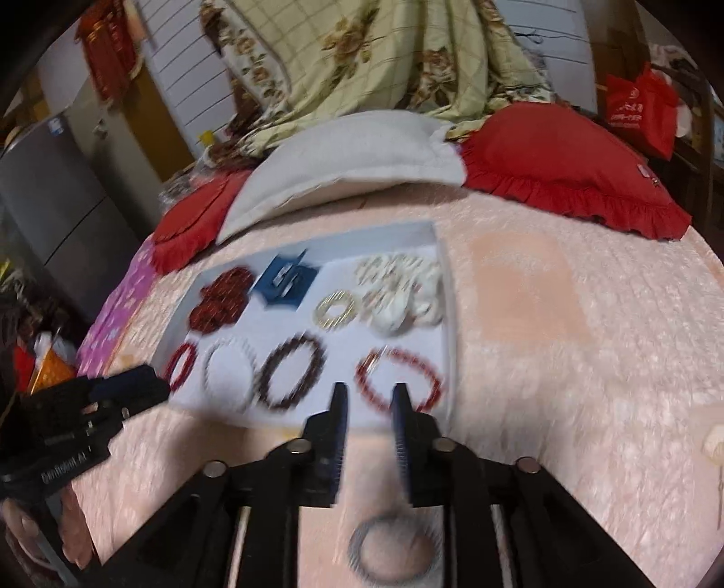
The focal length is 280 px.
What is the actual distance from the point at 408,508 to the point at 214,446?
178 millimetres

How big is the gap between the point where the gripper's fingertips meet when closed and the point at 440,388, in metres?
0.08

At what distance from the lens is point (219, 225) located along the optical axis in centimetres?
45.8

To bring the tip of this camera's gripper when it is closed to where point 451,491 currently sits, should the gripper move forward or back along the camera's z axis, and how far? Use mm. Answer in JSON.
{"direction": "back", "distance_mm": 69}

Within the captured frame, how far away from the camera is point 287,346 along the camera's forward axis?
0.25m

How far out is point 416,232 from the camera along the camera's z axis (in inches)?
11.08

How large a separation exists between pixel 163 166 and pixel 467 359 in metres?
1.65

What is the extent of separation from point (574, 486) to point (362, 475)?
14.5 cm

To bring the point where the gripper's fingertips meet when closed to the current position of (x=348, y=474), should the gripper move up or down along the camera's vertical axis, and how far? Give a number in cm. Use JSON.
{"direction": "down", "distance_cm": 6.9}

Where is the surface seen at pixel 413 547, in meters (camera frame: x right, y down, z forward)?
(0.031, 0.140, 0.128)

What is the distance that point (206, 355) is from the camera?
0.29 m

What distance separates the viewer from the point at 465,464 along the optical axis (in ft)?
0.22

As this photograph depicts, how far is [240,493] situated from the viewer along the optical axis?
0.205 feet

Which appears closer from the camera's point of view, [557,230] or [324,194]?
[557,230]

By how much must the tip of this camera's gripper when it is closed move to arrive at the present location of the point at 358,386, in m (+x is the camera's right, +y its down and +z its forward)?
(-0.006, 0.014, 0.083)

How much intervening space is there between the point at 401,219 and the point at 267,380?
9.80 inches

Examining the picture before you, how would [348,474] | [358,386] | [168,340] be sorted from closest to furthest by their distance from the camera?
1. [348,474]
2. [358,386]
3. [168,340]

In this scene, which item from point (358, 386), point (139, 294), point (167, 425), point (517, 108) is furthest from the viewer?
point (139, 294)

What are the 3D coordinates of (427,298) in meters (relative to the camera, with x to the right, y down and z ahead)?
(0.048, -0.017, 0.207)

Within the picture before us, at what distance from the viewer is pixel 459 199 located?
0.32 metres

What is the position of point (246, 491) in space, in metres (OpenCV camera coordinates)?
(-0.033, 0.049, 0.063)

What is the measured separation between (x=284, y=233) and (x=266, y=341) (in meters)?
0.21

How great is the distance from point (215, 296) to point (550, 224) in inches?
16.41

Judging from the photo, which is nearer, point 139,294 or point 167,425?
point 167,425

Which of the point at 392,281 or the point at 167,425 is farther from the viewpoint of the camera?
the point at 167,425

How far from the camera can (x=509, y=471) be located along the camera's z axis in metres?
0.07

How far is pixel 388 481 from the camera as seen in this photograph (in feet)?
0.53
